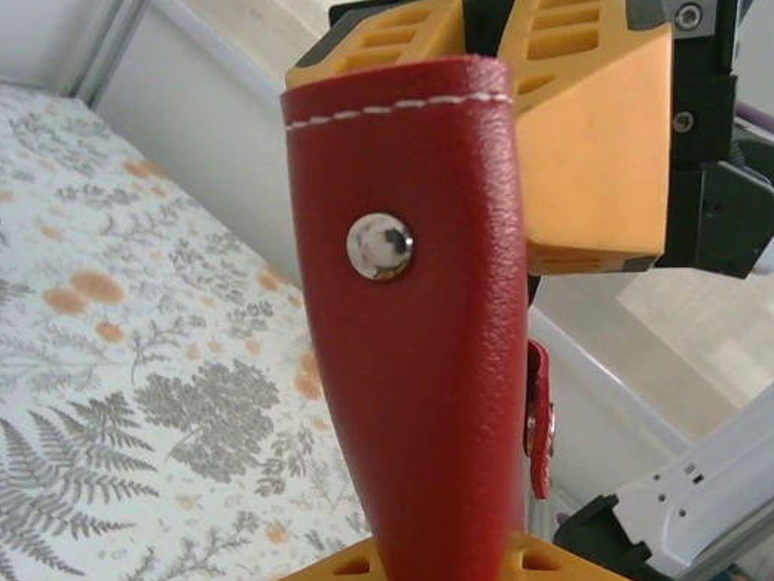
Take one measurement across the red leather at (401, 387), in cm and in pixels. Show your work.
Actual span ≈ 2.1 cm
Endpoints: (328, 395), (524, 375)
Span in the image = √((524 - 328)² + (395 - 375)²) = 197 px
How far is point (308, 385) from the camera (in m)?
0.59
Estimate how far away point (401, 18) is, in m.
0.11
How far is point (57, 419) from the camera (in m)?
0.36
